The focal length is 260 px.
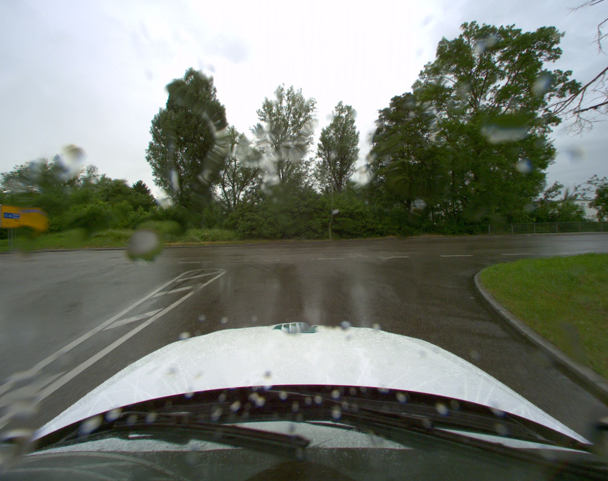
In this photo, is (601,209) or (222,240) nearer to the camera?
(222,240)

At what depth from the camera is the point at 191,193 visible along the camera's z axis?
110 feet

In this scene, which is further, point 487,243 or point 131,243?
point 131,243

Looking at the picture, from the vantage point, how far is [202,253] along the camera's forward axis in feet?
49.5

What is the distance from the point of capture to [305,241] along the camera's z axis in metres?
22.9

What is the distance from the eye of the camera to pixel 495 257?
11.6 meters

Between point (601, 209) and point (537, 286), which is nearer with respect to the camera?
point (537, 286)

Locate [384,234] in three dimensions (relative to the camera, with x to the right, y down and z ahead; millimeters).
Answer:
(7850, -584, 25615)

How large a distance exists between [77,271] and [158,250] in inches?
596

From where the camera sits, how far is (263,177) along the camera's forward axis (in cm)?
5477

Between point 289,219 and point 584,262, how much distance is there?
19497mm

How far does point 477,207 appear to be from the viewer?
2752 centimetres

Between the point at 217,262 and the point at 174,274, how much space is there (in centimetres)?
276

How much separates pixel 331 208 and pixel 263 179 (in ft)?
103

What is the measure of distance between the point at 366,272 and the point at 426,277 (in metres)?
1.71

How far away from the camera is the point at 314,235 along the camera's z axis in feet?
80.9

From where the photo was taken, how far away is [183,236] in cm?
2416

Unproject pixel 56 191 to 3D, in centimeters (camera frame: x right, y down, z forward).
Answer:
(-4101, -794, 4061)

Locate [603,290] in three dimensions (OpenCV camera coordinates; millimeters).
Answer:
(5937, 974, 5448)

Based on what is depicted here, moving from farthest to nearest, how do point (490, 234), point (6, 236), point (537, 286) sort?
1. point (6, 236)
2. point (490, 234)
3. point (537, 286)

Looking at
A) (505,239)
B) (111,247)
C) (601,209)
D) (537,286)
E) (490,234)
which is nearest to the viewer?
(537,286)

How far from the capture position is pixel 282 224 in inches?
930

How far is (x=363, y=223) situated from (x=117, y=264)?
65.9ft
